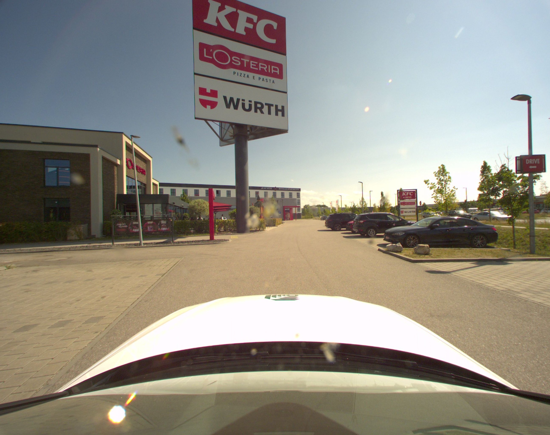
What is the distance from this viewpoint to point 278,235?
15777mm

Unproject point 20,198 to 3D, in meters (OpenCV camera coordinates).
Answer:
(-18.56, -1.24, 14.80)

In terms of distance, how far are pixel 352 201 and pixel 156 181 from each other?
4228 cm

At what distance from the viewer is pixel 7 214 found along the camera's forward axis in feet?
47.8

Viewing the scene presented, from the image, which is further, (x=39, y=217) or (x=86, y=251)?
(x=39, y=217)

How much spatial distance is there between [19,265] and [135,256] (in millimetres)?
3245

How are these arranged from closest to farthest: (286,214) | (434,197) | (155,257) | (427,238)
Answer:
1. (155,257)
2. (427,238)
3. (434,197)
4. (286,214)

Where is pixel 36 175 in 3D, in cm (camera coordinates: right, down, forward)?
(-1770, -294, 1504)

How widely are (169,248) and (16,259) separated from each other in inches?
206

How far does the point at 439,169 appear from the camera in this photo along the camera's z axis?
1824 centimetres

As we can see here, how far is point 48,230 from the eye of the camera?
14.3 metres

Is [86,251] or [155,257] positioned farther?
[86,251]

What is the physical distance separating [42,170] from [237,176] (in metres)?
14.1

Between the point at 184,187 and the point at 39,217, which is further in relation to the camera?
the point at 184,187

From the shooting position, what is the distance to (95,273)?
5888mm

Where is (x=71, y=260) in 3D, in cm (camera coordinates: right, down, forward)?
(-786, 164, 779)

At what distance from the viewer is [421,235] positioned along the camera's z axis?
9513 mm

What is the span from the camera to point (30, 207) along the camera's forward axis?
14.8 meters

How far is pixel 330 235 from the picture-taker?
15.6m

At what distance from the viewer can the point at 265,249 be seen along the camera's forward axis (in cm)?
955

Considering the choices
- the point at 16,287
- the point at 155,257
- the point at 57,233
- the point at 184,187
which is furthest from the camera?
the point at 184,187

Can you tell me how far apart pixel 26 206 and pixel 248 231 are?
52.6 ft

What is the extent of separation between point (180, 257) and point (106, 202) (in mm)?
14675
